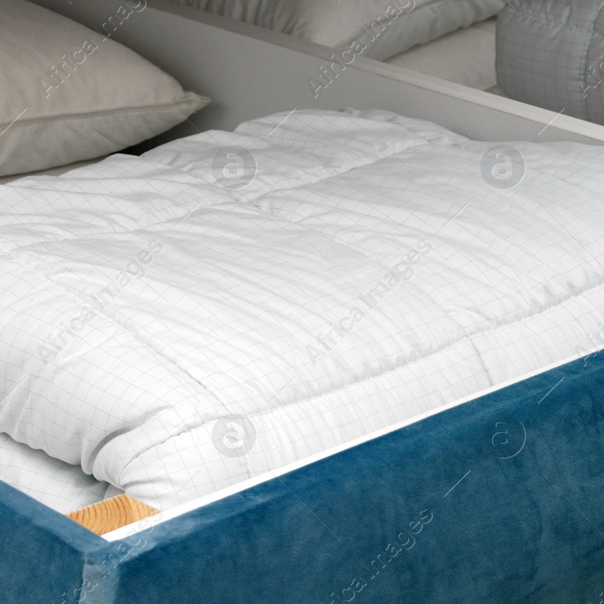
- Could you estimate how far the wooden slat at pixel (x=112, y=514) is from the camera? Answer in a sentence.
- Along the camera's viewing axis, the wooden slat at pixel (x=112, y=514) is 1103 mm out.
